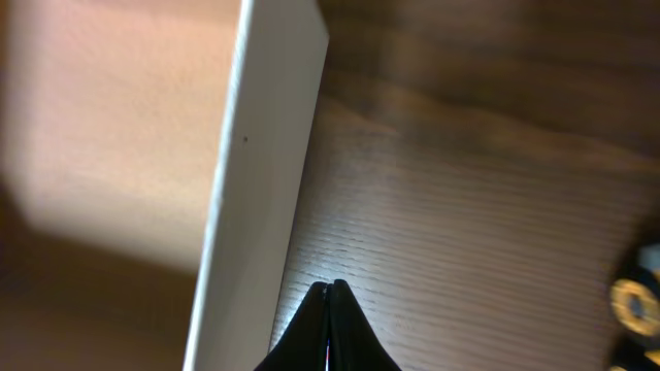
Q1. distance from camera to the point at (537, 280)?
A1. ~6.6 in

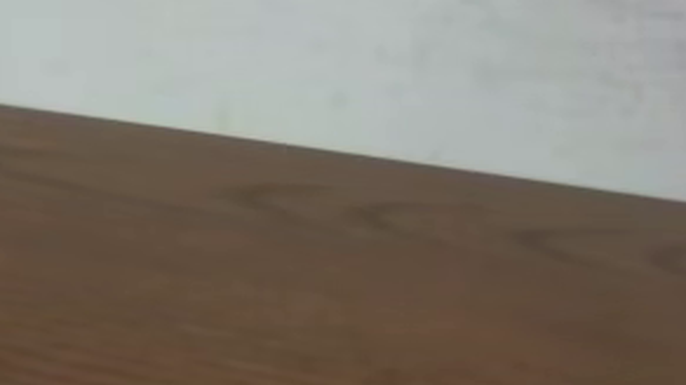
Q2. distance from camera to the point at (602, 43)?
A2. ~23.3 in

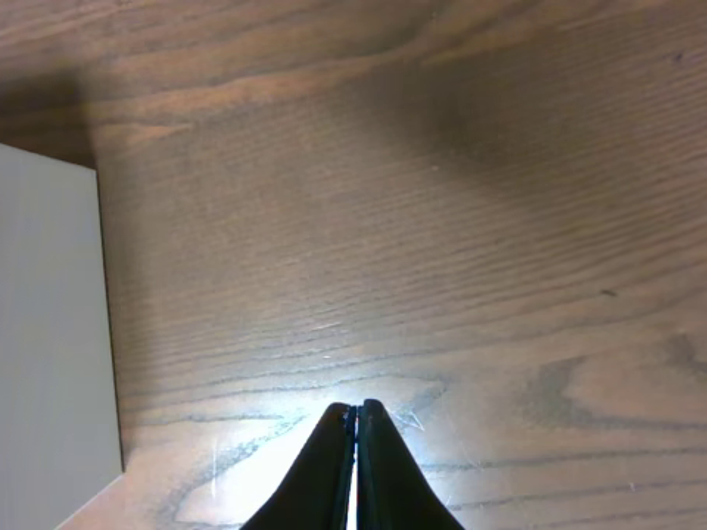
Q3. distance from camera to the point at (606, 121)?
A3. ~10.4 in

